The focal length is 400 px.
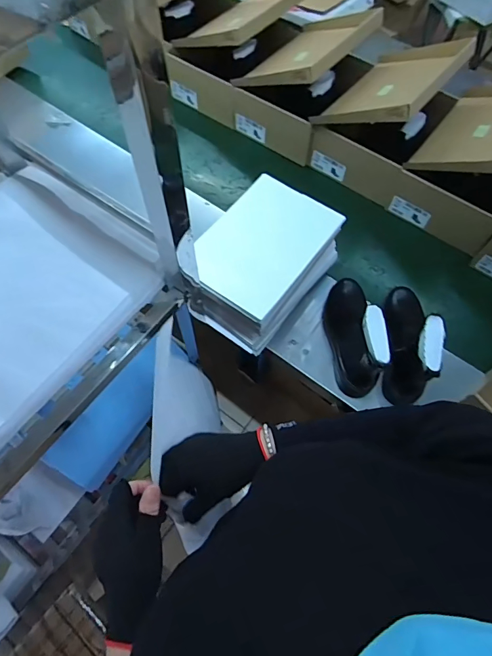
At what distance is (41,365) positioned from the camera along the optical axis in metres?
0.558

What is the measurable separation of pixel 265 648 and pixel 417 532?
0.783ft

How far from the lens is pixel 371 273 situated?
0.947m

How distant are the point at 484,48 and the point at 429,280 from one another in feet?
6.254

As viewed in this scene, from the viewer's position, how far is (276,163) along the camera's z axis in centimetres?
113.6

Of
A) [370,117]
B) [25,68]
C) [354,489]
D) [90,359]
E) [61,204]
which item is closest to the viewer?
[354,489]

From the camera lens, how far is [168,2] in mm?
1228

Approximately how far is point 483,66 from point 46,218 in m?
2.498

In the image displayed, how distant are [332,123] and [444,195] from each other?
13.04 inches

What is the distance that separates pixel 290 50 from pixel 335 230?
27.66 inches

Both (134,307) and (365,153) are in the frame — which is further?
(365,153)

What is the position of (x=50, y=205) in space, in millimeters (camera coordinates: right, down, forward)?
(-333, -210, 673)

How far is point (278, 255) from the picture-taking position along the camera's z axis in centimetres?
86.9

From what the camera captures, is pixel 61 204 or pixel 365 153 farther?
pixel 365 153

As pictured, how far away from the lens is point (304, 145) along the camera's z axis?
105.0 centimetres

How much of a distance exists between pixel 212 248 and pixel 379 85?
25.02 inches

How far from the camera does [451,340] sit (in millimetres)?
1033

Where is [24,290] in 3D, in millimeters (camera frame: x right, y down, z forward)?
(-339, -58, 605)

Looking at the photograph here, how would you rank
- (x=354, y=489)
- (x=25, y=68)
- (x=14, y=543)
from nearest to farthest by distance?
(x=354, y=489), (x=14, y=543), (x=25, y=68)

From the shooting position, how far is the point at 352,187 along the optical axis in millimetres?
1066

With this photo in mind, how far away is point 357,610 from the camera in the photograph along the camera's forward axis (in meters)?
0.459

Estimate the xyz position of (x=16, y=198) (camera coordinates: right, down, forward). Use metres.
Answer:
(-0.393, -0.222, 0.678)

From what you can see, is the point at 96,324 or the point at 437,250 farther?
the point at 437,250
